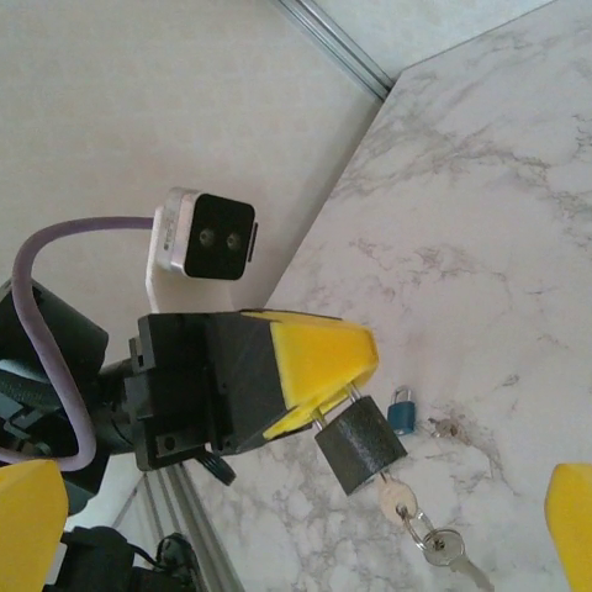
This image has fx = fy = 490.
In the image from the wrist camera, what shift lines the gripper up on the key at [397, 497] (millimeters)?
right: 36mm; down: 76mm
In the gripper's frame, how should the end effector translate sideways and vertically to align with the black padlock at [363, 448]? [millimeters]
right: 23mm; down: 62mm
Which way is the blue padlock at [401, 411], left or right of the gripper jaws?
right
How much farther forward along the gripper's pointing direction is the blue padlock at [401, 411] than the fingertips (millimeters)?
252mm
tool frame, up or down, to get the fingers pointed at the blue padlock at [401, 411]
down
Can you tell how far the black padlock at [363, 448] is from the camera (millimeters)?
193mm
